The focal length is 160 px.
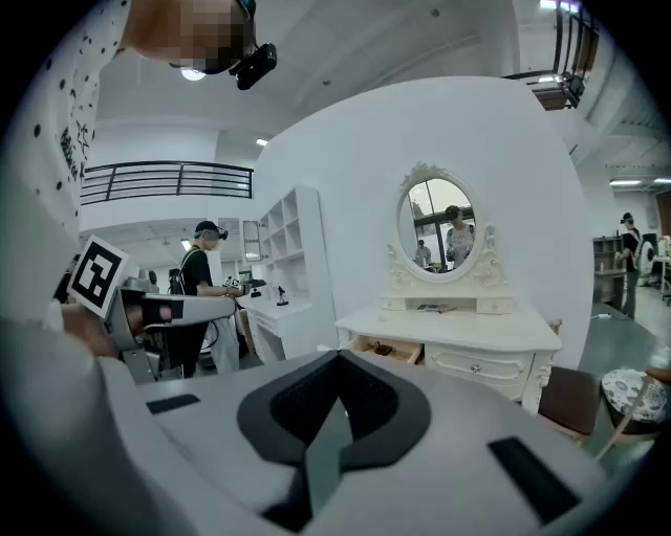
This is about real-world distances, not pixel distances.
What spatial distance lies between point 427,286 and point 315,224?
3.641 ft

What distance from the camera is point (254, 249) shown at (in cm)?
200.4

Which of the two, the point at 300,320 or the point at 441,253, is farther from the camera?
the point at 300,320

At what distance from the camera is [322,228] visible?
5.071ft

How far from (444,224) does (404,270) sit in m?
0.369

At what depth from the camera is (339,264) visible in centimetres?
144.8

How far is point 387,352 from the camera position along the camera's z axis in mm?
697

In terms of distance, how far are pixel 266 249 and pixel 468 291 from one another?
218.2cm

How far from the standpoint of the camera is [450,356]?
0.480 meters

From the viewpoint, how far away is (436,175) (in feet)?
2.403

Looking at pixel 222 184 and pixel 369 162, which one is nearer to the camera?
pixel 369 162

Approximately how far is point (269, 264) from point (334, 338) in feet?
4.114

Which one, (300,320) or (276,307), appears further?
(276,307)

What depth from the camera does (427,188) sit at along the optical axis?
82.2cm

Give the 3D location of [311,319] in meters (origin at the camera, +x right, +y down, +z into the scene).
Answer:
(-0.231, 0.447, 1.383)

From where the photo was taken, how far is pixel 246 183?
3.108m

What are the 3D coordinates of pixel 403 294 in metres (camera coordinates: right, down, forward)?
(0.392, 0.146, 0.902)

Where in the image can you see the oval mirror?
[438,226]
